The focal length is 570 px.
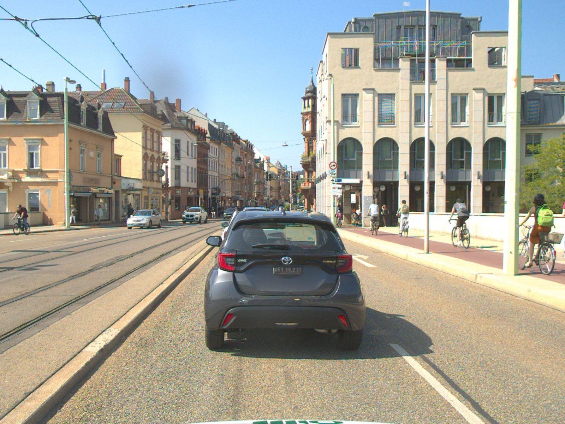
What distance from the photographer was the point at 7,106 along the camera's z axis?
4674cm

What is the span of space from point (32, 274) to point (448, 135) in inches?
1505

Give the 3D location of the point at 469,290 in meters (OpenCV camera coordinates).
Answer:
(3.68, 1.48, 11.30)

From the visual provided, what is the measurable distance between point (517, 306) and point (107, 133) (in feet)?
169

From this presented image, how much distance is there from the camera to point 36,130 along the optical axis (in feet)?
153

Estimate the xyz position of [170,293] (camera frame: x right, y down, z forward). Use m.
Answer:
(-1.99, 1.37, 10.05)

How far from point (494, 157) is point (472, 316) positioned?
39903mm

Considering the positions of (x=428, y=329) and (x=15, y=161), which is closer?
(x=428, y=329)

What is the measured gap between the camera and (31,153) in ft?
154

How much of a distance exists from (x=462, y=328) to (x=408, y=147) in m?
38.7

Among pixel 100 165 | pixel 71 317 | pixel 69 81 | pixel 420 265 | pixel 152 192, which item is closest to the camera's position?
pixel 71 317

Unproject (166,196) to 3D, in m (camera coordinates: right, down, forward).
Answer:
(-15.84, -2.01, 77.51)

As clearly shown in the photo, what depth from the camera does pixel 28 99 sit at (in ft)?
152

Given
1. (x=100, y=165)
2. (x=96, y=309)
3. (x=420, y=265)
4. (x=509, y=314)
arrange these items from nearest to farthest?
(x=96, y=309)
(x=509, y=314)
(x=420, y=265)
(x=100, y=165)

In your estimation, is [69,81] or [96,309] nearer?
[96,309]

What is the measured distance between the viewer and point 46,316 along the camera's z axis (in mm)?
7686

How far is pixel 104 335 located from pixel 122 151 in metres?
62.3

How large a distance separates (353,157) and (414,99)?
6485 mm

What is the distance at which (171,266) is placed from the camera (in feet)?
45.5

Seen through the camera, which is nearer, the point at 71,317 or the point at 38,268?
the point at 71,317

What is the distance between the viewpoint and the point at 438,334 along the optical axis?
287 inches

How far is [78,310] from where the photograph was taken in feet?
26.2

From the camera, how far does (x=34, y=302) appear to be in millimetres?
8823
